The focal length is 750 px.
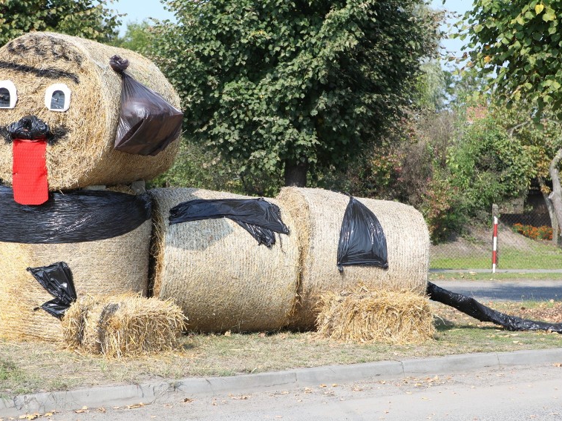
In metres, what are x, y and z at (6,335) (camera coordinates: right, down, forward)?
(-2.70, 1.23, 7.40)

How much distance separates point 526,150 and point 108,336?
25.2m

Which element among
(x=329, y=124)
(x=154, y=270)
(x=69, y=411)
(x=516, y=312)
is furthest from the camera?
(x=329, y=124)

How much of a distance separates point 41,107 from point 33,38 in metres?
0.74

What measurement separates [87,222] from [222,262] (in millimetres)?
1433

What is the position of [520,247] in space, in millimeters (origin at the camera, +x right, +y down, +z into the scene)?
(8537, 1312, 26953)

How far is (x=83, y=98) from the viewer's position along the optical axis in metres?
6.93

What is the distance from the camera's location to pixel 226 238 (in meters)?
7.90

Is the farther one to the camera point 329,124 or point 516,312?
point 329,124

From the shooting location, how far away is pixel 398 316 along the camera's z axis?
7976mm

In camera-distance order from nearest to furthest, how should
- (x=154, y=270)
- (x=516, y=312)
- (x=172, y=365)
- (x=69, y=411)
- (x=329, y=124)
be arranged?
1. (x=69, y=411)
2. (x=172, y=365)
3. (x=154, y=270)
4. (x=516, y=312)
5. (x=329, y=124)

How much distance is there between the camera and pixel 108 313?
22.1 ft

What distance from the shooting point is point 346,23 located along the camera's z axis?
41.3 ft

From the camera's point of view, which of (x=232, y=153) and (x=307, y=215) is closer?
(x=307, y=215)

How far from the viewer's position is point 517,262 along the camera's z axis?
23.1 metres

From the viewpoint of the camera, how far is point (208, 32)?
1339 cm

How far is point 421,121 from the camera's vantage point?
88.8 ft

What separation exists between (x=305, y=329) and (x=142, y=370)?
9.46 ft

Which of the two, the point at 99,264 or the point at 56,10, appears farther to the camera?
the point at 56,10

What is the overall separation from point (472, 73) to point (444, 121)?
18392mm

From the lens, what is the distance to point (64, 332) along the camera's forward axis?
694cm

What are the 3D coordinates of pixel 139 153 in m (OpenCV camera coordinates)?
(-1.32, -0.53, 7.07)

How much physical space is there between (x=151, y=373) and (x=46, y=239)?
190 centimetres
